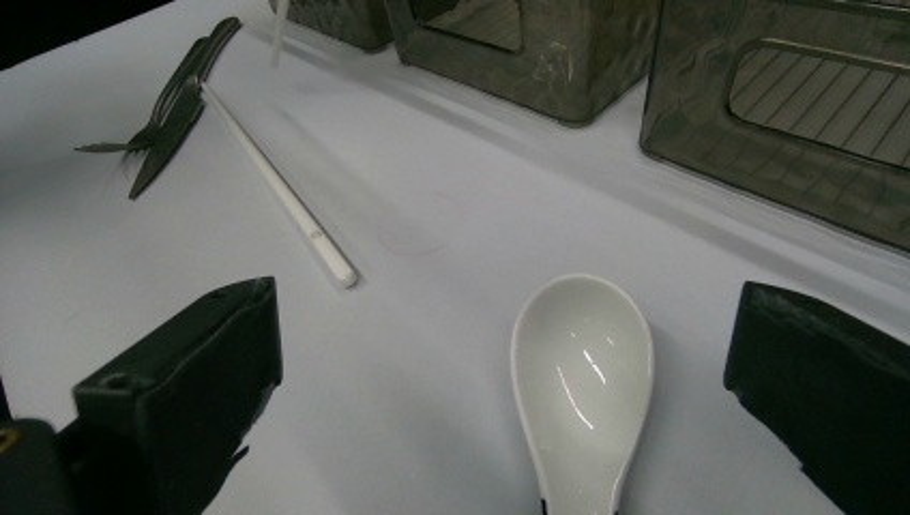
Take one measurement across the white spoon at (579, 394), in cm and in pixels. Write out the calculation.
True size ~ 4.0 cm
Edge pixels: (514, 394), (651, 394)
Size in pixels = 651 - 514 = 137 px
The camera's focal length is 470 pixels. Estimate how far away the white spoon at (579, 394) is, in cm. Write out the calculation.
Distance = focal length * true size / size in pixels = 470 * 4.0 / 137 = 13.7 cm
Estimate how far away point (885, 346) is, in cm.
6.3
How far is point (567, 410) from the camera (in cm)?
14.6
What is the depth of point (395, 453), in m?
0.148
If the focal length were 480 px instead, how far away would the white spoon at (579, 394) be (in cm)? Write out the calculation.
Distance = focal length * true size / size in pixels = 480 * 4.0 / 137 = 14.0 cm
